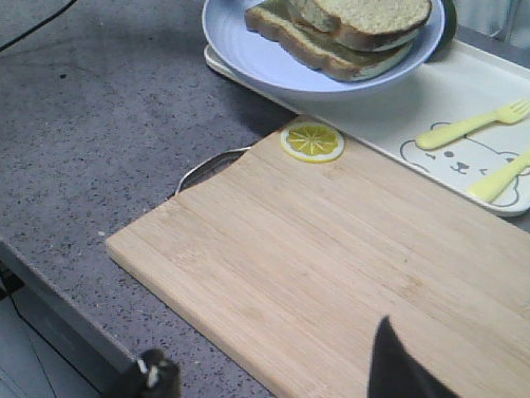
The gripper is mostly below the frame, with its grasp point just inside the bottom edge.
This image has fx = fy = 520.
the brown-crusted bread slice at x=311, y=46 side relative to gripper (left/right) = Right
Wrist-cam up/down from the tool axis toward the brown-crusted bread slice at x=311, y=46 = Up
